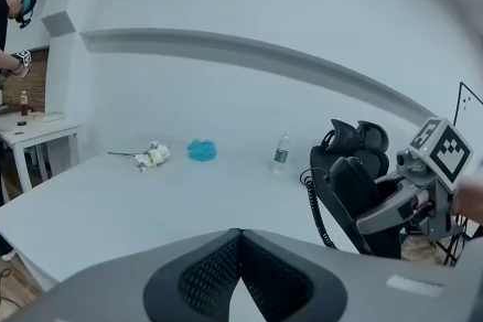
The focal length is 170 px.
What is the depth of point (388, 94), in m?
1.136
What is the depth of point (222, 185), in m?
0.631
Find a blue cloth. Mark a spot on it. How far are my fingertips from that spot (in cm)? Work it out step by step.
Where the fingertips would meet: at (250, 228), depth ≈ 11.0 cm
Blue cloth: at (197, 150), depth ≈ 86.8 cm
Forward = object depth - fingertip depth = 86.8 - 11.0 = 75.8 cm
Right of the fingertips ≈ -22.4 cm
Down from the fingertips ≈ -6.3 cm
Total distance = sqrt(forward^2 + right^2 + down^2) = sqrt(75.8^2 + (-22.4)^2 + (-6.3)^2) = 79.3 cm
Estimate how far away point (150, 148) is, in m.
0.668
